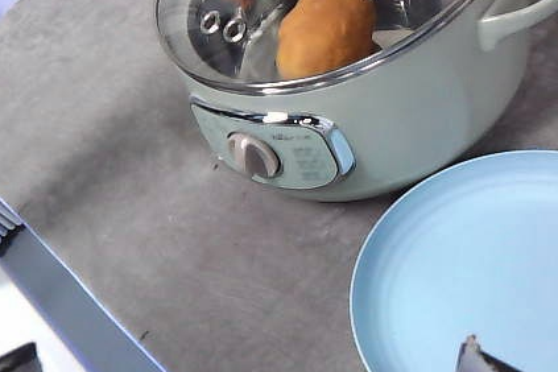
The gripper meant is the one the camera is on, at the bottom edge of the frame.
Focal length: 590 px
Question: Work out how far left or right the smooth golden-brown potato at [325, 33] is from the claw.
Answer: right by 0.049 meters

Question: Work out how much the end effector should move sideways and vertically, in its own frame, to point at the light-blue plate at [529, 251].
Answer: right by 0.175 meters, then down by 0.068 meters

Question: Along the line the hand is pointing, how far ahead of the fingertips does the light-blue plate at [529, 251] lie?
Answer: 0.233 meters

